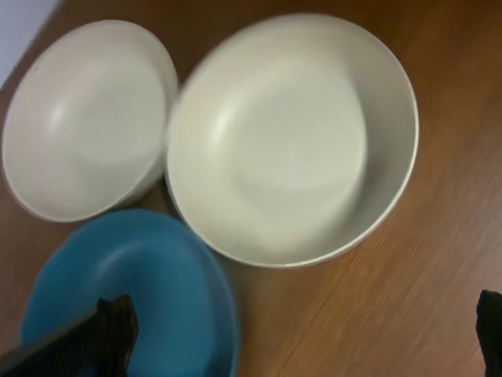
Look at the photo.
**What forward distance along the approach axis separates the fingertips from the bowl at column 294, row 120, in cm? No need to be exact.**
24 centimeters

